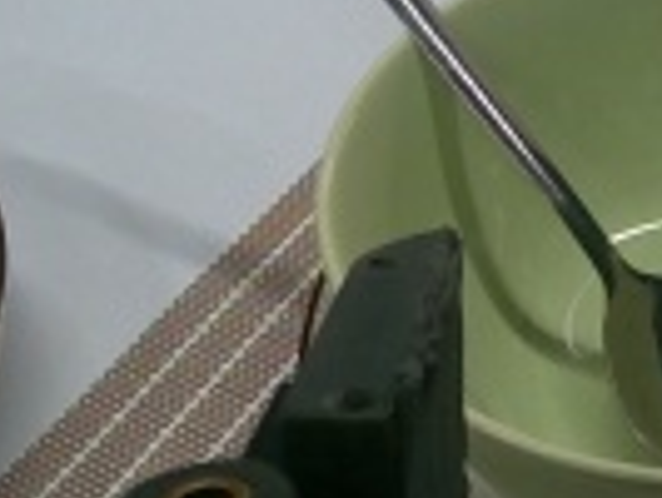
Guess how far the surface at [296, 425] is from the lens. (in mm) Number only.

75

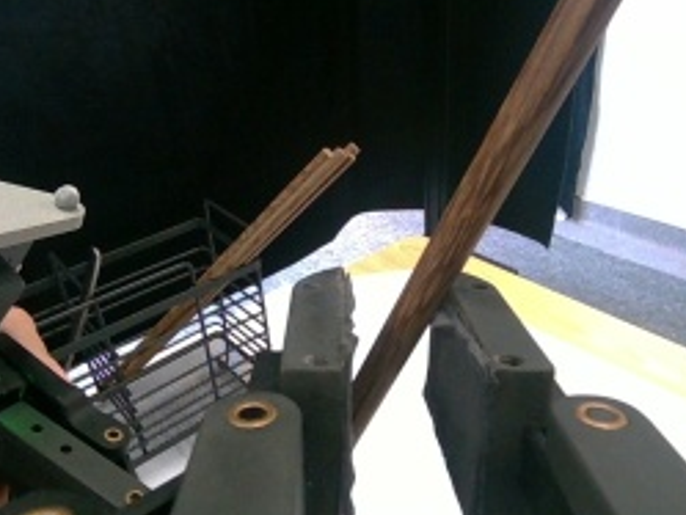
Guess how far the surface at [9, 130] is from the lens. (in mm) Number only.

1028

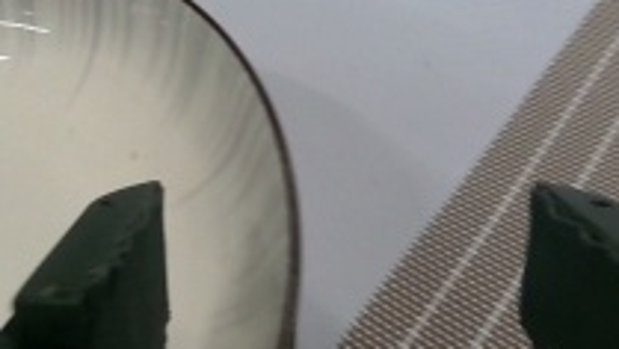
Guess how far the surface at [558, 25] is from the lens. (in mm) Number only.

207

